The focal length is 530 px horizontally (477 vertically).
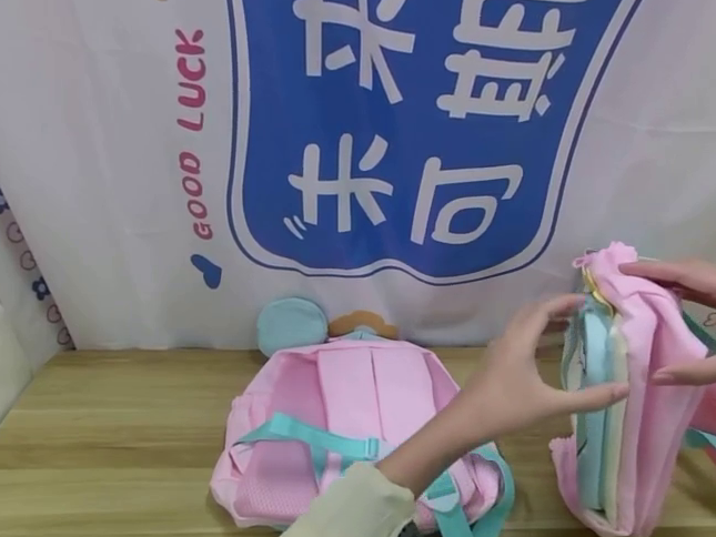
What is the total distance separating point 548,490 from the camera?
1.779 feet

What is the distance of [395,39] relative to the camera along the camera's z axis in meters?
0.49

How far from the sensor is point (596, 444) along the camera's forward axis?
0.42 meters

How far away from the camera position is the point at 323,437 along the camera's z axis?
1.596ft

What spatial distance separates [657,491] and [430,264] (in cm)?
37.4

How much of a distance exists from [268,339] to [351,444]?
0.24 metres

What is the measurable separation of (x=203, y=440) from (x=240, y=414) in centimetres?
5.9

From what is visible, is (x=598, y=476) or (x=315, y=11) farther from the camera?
(x=315, y=11)

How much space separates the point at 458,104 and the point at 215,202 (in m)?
0.29

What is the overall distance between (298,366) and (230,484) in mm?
185

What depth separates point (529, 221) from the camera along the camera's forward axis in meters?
0.65

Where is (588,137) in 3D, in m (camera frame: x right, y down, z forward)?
(0.250, -0.157, 0.586)

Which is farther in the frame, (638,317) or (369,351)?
(369,351)

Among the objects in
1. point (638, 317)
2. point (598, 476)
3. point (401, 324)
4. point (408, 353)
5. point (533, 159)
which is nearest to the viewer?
point (638, 317)

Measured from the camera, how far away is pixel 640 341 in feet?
1.25

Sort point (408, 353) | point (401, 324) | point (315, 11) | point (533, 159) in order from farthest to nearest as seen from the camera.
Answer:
point (401, 324), point (408, 353), point (533, 159), point (315, 11)

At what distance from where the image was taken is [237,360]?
0.73m

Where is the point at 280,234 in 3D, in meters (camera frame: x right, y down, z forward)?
(-0.091, -0.044, 0.638)

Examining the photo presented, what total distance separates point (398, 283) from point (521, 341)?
1.071 ft

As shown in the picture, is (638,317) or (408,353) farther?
(408,353)

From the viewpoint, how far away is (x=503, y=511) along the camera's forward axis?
1.599 feet

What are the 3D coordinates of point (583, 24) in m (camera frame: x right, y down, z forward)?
(0.212, -0.253, 0.518)

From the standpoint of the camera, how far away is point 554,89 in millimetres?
545
